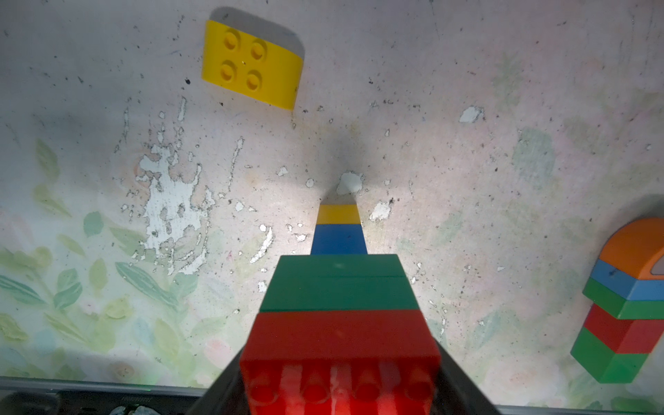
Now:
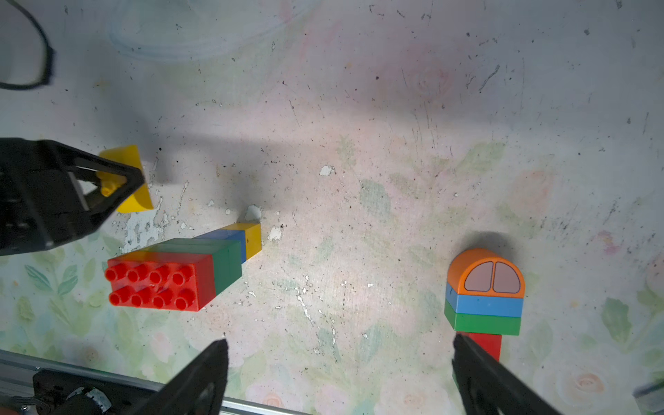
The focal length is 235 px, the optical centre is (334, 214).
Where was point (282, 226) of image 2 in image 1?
[392, 201]
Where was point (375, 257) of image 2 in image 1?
[516, 235]
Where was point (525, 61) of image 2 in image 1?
out of view
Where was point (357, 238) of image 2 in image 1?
[497, 212]
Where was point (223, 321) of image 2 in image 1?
hidden
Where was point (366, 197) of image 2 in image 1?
[522, 155]
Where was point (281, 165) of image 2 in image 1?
[400, 107]
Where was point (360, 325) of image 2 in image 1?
[479, 312]
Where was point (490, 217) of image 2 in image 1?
out of view
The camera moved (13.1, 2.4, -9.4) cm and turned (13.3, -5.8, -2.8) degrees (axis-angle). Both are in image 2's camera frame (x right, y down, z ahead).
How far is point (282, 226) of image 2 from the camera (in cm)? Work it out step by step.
Same point in image 1: (392, 201)
Lens distortion: small
Corrected for the turn = (392, 201) rotated by (-13.3, 5.8, 2.8) degrees = (418, 260)
Disparity in x = 418 - 282 = 136 px
Pixels from centre = 418 - 334 = 84 px
Depth = (focal length × move right - pixels from centre × move ahead) / disparity = (235 × 13.1 - 84 × (-9.4)) / 136 = (3078.5 - (-789.6)) / 136 = 3868.1 / 136 = 28.4 cm
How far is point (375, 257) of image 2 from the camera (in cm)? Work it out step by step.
Same point in image 1: (516, 235)
Lens distortion: small
Corrected for the turn = (516, 235) rotated by (-13.3, 5.8, 2.8) degrees = (567, 308)
Disparity in x = 567 - 375 = 192 px
Pixels from centre = 567 - 334 = 233 px
Depth = (focal length × move right - pixels from centre × move ahead) / disparity = (235 × 13.1 - 233 × (-9.4)) / 192 = (3078.5 - (-2190.2)) / 192 = 5268.7 / 192 = 27.4 cm
